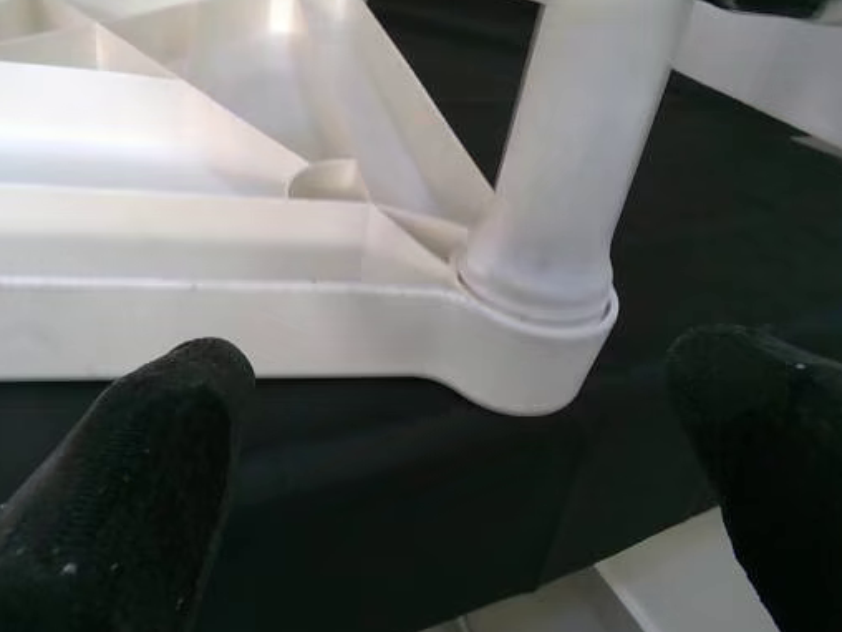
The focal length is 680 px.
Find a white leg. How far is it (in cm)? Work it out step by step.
Pixel: (534, 259)
Endpoints: (520, 106), (644, 141)
Span in the image = sqrt((644 - 520)**2 + (141 - 106)**2) = 129 px
Physical span ~ 3.5 cm
Distance from the camera = focal length * physical span / span in the image = 680 * 3.5 / 129 = 18.4 cm
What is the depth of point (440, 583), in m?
0.252
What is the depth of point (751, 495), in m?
0.079
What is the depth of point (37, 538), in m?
0.057
